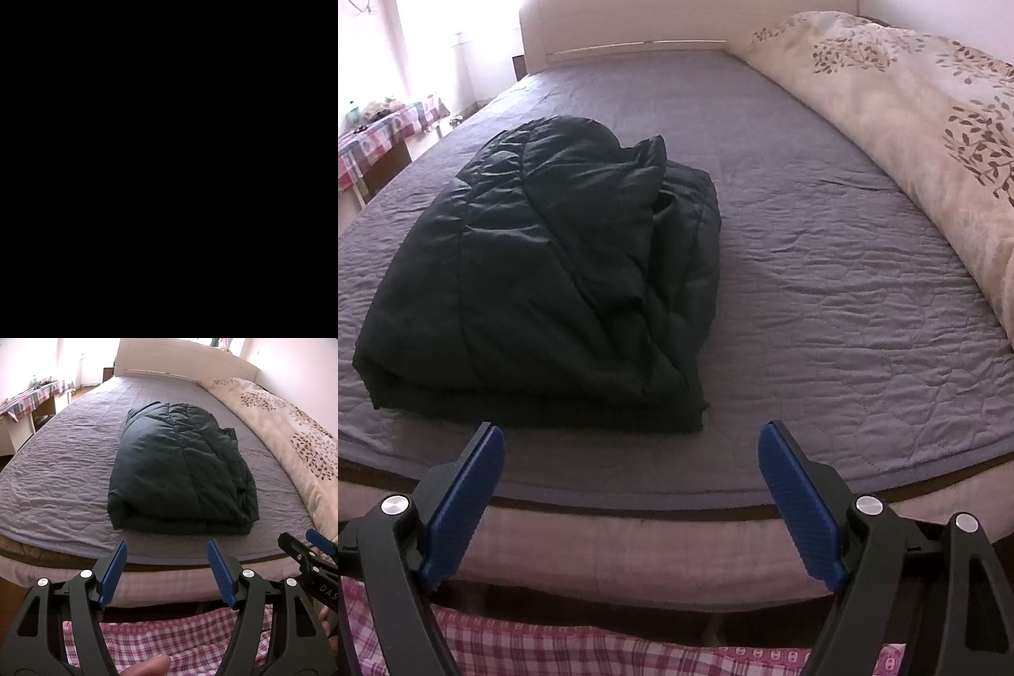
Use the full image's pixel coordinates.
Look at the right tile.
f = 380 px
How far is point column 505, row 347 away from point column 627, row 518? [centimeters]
14.0 cm or so.
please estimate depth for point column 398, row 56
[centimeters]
Maybe 198.1 cm.
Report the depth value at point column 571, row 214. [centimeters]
I'd estimate 25.1 cm.
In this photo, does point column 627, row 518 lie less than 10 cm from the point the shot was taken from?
No
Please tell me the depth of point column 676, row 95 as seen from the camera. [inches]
Approximately 37.2 in.
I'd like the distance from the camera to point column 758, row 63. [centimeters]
Looks like 124.4 cm.
